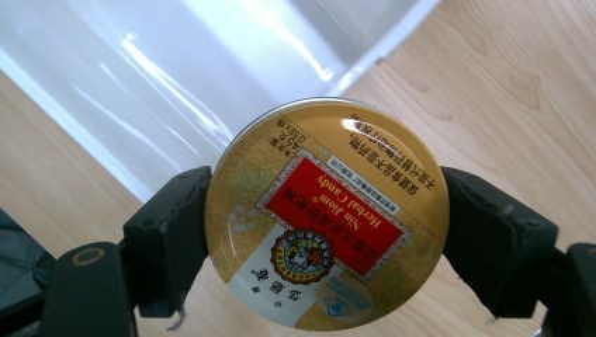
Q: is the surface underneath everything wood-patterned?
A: yes, light wood grain
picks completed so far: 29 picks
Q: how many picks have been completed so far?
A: 29 picks have been completed so far.
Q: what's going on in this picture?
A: a black gripper has its fingers on either side of a round gold herbal candy tin, above a light wood surface with a shiny white tray-like object nearby.
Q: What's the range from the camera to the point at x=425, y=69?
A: Approx. 10.3 inches
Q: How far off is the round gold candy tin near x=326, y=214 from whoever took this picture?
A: Approx. 2.9 inches
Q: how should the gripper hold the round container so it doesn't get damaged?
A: grip it gently by its sides with even pressure so the thin metal doesn't dent.
